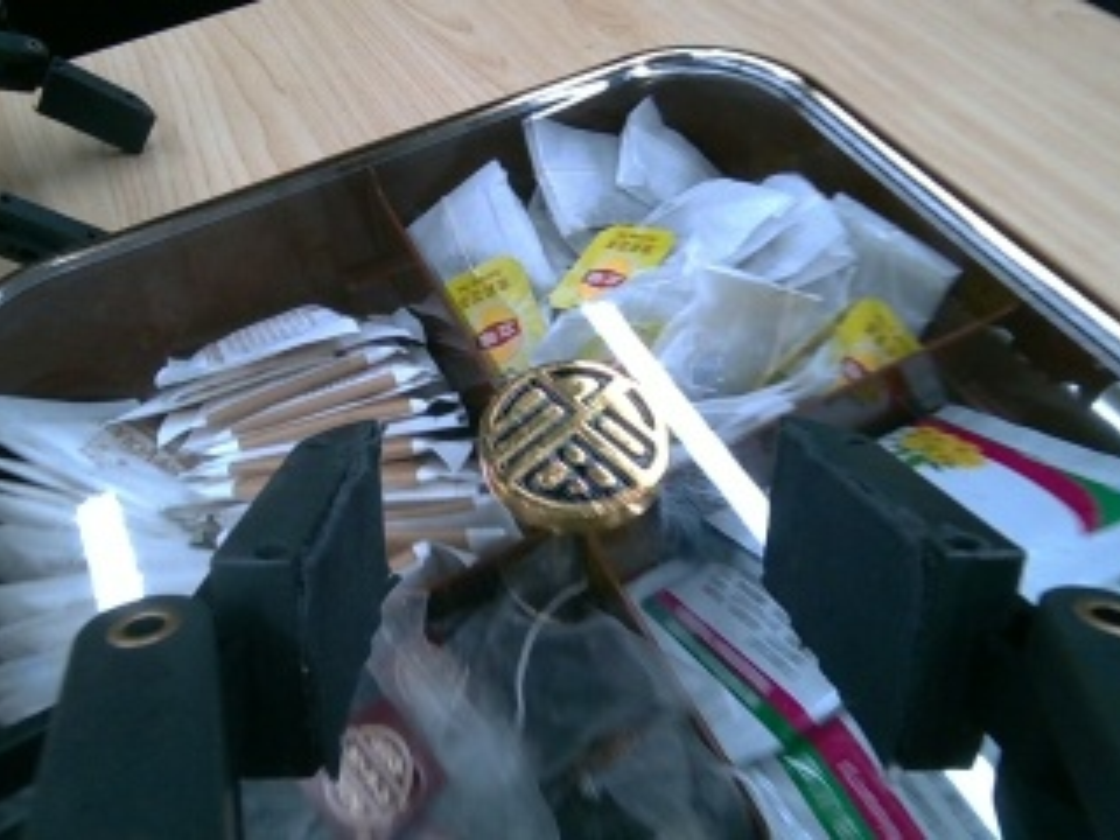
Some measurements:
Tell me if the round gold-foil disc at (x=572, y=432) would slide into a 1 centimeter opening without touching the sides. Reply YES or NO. NO
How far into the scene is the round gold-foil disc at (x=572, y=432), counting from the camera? 135 millimeters
